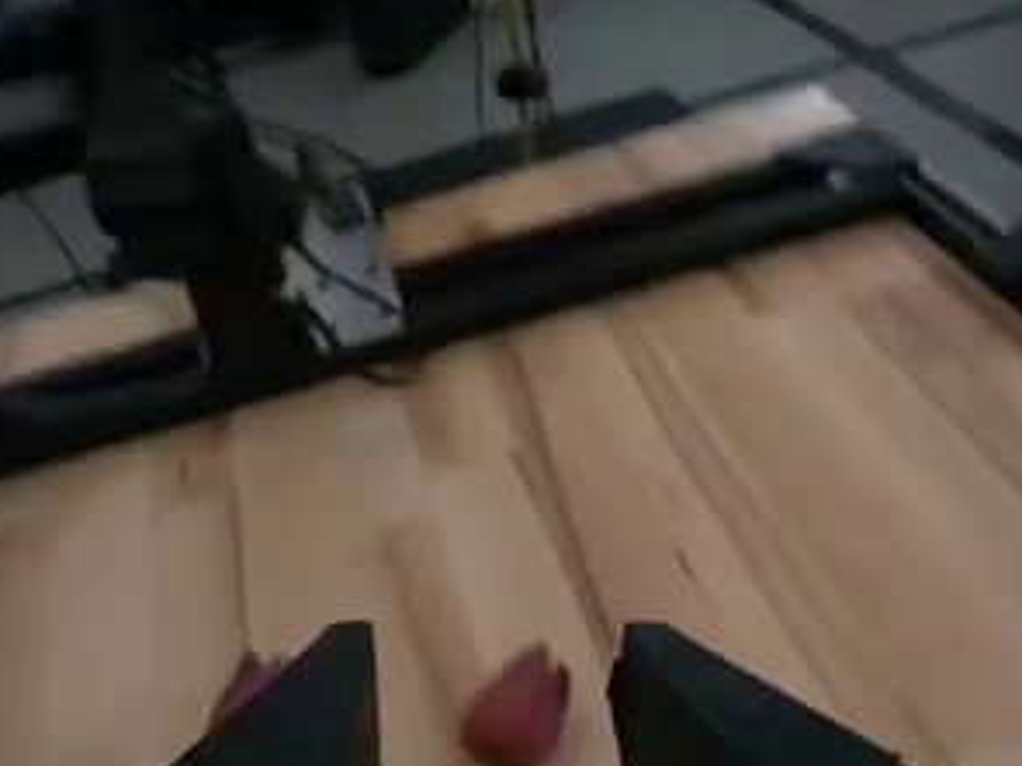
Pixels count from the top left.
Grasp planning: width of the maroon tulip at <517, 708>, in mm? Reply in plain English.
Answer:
The maroon tulip at <517, 708> is roughly 45 millimetres across.
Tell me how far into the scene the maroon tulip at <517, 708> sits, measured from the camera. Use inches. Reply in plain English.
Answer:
Measured from the camera, the maroon tulip at <517, 708> is 15.2 inches away.
